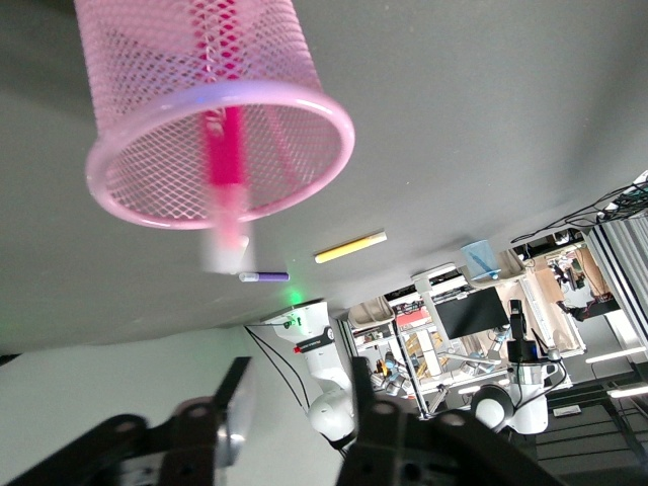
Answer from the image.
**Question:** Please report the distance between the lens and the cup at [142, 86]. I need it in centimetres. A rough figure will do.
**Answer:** It's 10 centimetres away.

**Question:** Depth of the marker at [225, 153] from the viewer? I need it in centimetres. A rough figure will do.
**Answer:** It's about 13 centimetres away.

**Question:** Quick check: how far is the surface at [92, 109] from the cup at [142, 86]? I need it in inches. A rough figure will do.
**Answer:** About 6 inches.

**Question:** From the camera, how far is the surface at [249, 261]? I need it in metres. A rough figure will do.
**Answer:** About 0.60 metres.

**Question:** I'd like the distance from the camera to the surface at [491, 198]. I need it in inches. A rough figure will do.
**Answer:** Roughly 27 inches from the viewpoint.

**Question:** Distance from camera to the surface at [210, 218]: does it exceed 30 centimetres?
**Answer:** no

